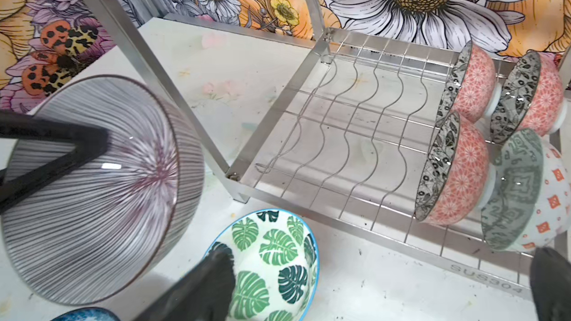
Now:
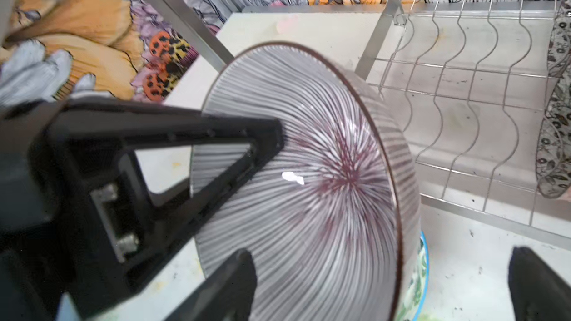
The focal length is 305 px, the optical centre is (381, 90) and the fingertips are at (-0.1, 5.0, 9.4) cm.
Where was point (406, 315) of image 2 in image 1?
[291, 319]
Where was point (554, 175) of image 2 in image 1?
[427, 204]
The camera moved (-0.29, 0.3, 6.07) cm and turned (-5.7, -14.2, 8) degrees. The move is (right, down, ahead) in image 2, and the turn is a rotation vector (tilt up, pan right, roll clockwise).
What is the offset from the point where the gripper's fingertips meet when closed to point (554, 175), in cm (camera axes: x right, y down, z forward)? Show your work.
Same point in image 1: (427, 204)
Lens distortion: small
Without the rotation = (427, 204) rotated by (5.7, 14.2, -8) degrees = (521, 165)
Disparity in x = 521 - 554 = -33 px
Pixels from centre = 521 - 381 = 140 px
Depth = (focal length × move right - pixels from centre × move ahead) / disparity = (305 × (-0.29) - 140 × 6.07) / (-33) = (-88.45 - 849.8) / (-33) = -938.25 / (-33) = 28.4 cm
Right of the camera ≈ 16.1 cm
Down from the camera ≈ 7.3 cm
From the fingertips = (right, down, depth) - fingertips = (16.1, 7.3, 28.4) - (-0.1, 5.0, 9.4) = (16.2, 2.3, 19.0) cm
Would closing now pinch that exact spot? no
